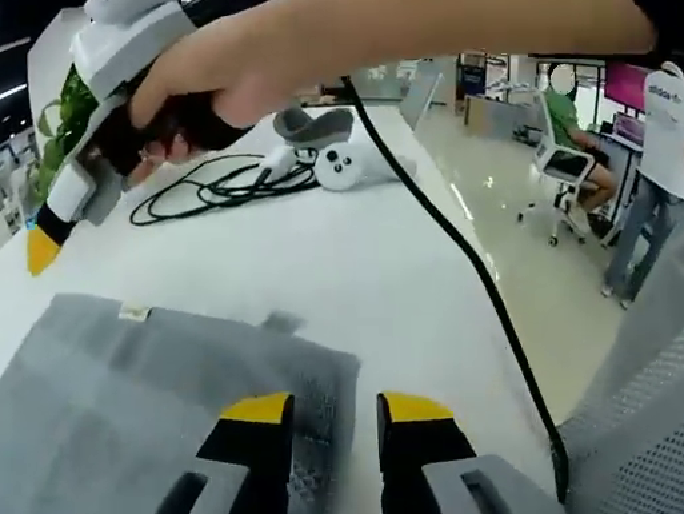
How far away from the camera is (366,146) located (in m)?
0.371

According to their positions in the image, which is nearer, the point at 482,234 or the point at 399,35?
the point at 399,35

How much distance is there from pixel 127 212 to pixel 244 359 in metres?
0.391

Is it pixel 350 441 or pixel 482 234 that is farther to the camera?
pixel 482 234

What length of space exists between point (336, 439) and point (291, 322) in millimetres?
86

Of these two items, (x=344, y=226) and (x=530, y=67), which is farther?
(x=530, y=67)

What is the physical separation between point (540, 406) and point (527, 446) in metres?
0.027

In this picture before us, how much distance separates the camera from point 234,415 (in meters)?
0.083

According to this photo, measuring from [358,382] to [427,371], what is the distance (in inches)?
1.59

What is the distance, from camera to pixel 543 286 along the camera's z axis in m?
1.496

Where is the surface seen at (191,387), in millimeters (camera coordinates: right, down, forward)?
(-88, 75, 135)

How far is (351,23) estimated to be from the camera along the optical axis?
8.3 centimetres

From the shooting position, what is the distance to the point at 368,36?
8.7cm

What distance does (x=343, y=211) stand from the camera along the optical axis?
313 millimetres

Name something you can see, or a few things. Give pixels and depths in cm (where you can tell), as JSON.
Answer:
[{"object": "coiled black cable", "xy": [199, 188]}, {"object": "leafy green potted plant", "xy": [64, 115]}, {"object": "white handheld controller", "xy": [331, 162], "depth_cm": 35.8}, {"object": "flat grey terry towel", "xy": [130, 407], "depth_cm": 11.7}, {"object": "small white label", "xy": [135, 313], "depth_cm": 18.4}, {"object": "smooth white counter", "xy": [371, 275], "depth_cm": 22.0}]

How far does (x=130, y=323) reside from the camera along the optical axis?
17.5cm

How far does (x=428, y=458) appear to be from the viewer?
62mm

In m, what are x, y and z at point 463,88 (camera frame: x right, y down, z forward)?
(2.449, -3.450, 4.637)
